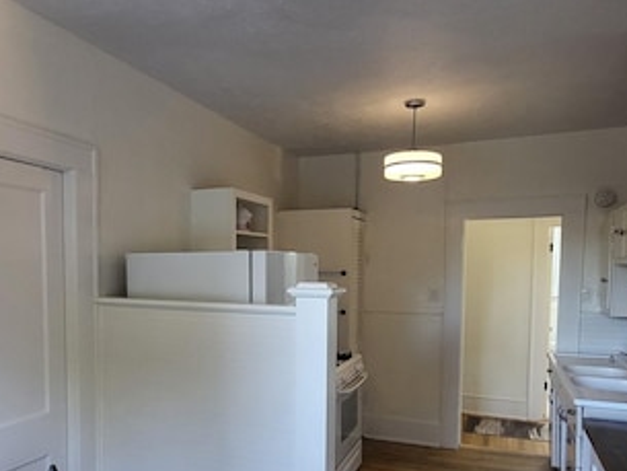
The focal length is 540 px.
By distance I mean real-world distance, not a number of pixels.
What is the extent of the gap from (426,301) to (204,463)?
2762 mm

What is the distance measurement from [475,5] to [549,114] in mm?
1786

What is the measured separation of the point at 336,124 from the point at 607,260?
2156mm

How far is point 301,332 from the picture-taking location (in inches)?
82.2

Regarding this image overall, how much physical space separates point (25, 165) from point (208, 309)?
3.20ft

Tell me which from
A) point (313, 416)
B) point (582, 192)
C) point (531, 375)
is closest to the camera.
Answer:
point (313, 416)

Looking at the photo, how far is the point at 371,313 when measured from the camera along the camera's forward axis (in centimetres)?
476

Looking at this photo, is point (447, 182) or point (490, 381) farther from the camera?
point (490, 381)

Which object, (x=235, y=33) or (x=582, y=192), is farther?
(x=582, y=192)

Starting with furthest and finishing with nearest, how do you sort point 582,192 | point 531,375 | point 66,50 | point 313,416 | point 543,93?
1. point 531,375
2. point 582,192
3. point 543,93
4. point 66,50
5. point 313,416

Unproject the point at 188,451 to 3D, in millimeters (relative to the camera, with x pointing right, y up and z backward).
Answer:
(-573, -988, -2342)

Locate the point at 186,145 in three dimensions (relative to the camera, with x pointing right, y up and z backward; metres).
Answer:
(-0.79, 0.53, -3.35)

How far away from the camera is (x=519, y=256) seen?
18.1 ft

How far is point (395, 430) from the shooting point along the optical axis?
4.60 metres

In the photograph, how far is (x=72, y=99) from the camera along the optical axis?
2.49 m

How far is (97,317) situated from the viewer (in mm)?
2553

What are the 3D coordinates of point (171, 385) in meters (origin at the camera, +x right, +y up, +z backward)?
(-0.65, -0.69, -2.38)

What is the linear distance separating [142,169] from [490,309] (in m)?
3.99

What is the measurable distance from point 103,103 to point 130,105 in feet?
0.67

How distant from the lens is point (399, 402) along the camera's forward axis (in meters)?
4.63

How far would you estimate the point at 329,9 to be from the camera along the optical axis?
2.26 m

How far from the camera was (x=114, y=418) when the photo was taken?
98.2 inches
